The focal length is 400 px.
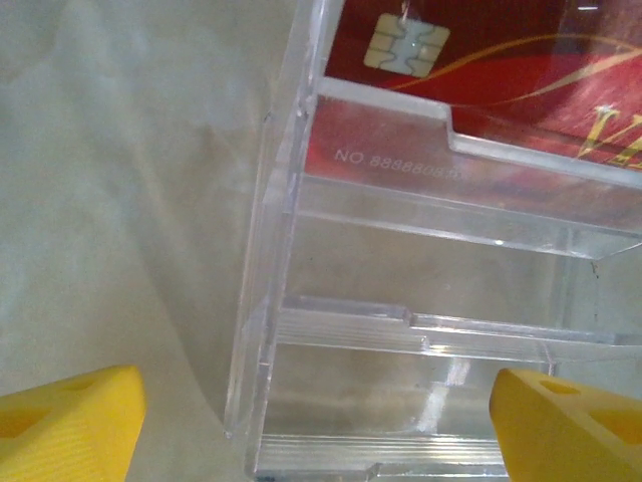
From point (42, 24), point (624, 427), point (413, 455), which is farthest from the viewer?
point (413, 455)

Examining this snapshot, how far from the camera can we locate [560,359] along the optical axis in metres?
0.135

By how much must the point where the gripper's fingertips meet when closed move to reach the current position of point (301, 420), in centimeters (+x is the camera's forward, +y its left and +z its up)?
(2.4, 0.5, -1.8)

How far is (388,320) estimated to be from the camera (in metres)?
0.122

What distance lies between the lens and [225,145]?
111 millimetres

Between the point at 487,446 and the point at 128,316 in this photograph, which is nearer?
the point at 128,316

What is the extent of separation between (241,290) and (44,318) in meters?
0.052

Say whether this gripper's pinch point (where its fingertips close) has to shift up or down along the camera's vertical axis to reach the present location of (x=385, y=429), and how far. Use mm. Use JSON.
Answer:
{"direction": "down", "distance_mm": 24}

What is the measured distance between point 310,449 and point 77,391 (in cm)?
7.0

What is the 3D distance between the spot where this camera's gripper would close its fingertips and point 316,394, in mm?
27

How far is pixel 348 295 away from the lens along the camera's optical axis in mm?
119

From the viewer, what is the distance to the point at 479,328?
0.128 metres

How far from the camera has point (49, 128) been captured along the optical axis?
0.102 meters

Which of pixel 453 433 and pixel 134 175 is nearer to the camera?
pixel 134 175

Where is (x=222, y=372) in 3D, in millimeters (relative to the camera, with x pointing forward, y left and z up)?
(113, 26, -37)

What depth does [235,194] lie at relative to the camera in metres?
0.112

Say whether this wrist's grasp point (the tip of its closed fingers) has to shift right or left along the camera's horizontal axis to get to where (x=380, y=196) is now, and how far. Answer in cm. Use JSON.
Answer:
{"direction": "right", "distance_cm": 1.9}

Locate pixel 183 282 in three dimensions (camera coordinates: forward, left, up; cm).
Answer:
(11.0, 3.7, -1.1)

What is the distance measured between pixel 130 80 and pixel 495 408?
12.5 cm

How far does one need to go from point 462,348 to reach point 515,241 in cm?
3.9

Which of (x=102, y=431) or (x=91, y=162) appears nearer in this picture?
(x=102, y=431)

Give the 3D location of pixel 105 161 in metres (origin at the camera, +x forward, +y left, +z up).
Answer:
(0.105, 0.056, 0.022)

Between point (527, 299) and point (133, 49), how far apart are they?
142mm

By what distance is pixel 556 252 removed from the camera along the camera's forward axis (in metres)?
0.133

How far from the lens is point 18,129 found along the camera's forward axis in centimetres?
10.1

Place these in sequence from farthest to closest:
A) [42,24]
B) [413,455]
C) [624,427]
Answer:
[413,455], [42,24], [624,427]

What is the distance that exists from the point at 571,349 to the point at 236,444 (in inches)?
4.54
